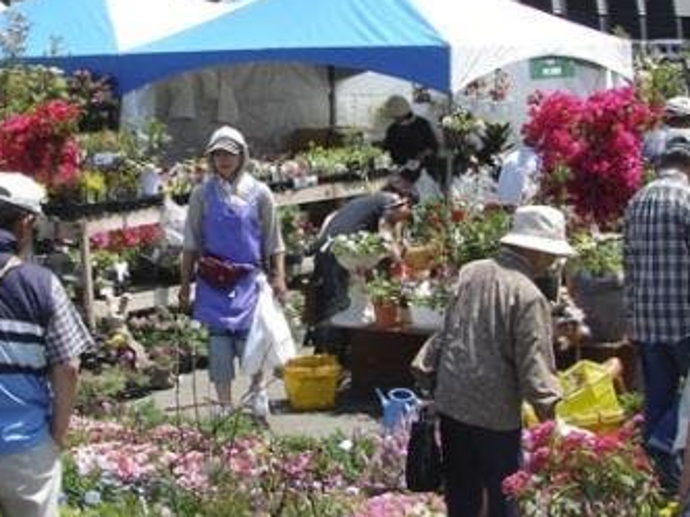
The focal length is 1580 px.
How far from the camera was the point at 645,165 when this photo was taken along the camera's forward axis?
1113 cm

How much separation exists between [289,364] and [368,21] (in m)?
3.96

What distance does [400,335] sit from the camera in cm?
1002

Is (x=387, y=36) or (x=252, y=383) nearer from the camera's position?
(x=252, y=383)

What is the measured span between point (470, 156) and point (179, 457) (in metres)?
6.63

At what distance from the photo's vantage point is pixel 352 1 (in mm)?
13381

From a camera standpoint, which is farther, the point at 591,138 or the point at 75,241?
the point at 75,241

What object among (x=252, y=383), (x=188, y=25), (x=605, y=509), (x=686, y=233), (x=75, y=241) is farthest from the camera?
(x=188, y=25)

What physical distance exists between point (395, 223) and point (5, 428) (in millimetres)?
5851

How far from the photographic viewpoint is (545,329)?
6029mm

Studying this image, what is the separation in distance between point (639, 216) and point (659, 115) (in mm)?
3854

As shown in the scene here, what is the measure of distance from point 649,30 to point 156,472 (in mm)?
57243

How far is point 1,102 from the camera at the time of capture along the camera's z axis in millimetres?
14124

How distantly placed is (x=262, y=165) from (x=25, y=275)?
32.9ft

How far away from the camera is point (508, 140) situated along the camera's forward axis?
15.8 meters

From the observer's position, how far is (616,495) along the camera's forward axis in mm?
5871

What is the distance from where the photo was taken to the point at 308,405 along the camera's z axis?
10.0 meters

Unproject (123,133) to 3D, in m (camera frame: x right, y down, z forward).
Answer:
(-1.86, -1.05, 13.19)

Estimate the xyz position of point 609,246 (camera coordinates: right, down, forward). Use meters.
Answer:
(1.60, -0.08, 9.74)

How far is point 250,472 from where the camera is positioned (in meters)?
6.89

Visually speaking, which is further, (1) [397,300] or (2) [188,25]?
(2) [188,25]

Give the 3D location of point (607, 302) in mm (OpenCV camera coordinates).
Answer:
(1545, 256, 9461)

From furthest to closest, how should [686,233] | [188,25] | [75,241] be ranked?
[188,25] > [75,241] > [686,233]
